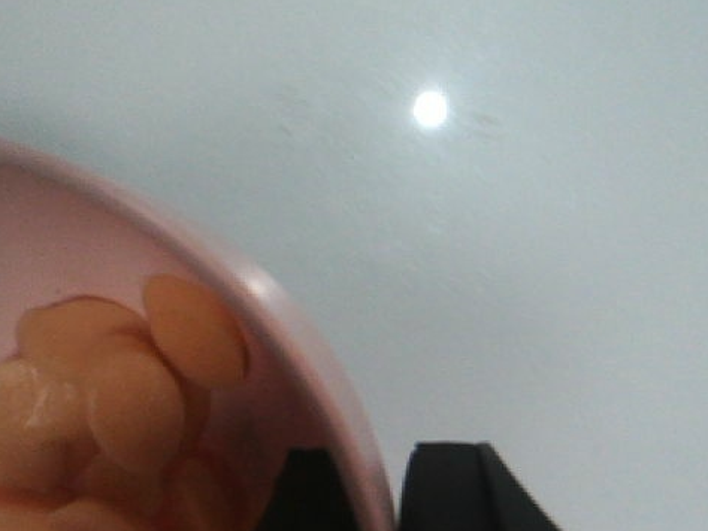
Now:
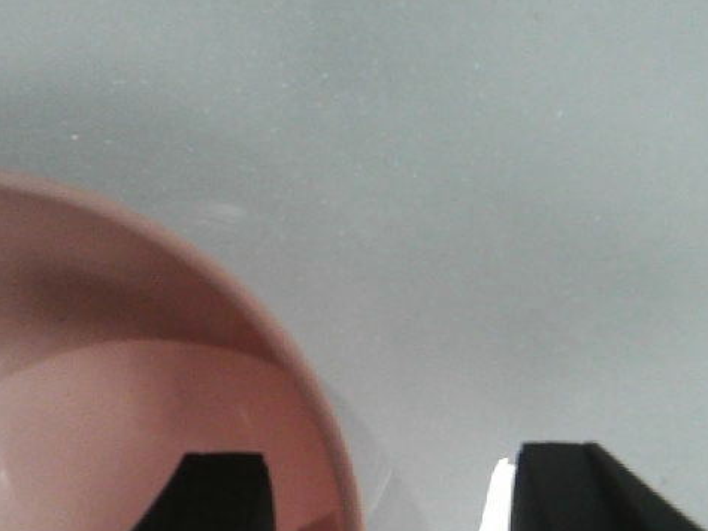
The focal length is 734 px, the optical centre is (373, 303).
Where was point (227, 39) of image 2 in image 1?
[685, 497]
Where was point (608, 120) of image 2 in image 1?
out of view
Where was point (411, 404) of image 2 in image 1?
out of view
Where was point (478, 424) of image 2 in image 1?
out of view
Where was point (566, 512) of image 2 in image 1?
on the gripper
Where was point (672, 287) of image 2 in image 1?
out of view
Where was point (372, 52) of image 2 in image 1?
out of view
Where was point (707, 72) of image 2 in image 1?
out of view
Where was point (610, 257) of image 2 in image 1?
out of view
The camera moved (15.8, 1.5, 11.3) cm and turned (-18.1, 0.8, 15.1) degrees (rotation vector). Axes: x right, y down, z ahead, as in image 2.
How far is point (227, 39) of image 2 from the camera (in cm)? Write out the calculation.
Same point in image 1: (685, 497)
Lens distortion: small
Without the rotation = (685, 497) rotated by (18.1, -0.8, -15.1) degrees = (677, 179)
Disparity in x = 677 - 227 = 450 px
Pixels from centre = 677 - 373 = 304 px
Depth = (focal length * move right - pixels from centre * move ahead) / disparity = (734 * 15.8 - 304 * 11.3) / 450 = (11597.2 - 3435.2) / 450 = 8162 / 450 = 18.1 cm
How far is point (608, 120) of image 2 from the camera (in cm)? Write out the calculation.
Same point in image 1: out of view, so can't triangulate
Depth by eye ~ 18.0 cm
